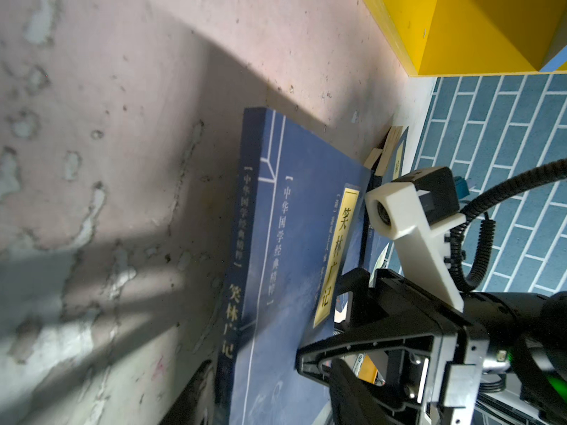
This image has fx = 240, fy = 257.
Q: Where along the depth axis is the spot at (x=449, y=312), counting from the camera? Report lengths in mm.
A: 150 millimeters
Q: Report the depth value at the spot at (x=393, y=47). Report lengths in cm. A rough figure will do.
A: 26 centimeters
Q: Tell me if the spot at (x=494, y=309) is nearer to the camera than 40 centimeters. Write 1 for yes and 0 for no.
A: 1
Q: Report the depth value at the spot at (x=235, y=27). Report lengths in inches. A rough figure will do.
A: 4 inches
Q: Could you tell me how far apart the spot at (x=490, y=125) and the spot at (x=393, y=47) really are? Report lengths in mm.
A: 552 millimeters
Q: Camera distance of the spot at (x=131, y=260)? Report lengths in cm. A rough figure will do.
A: 8 centimeters
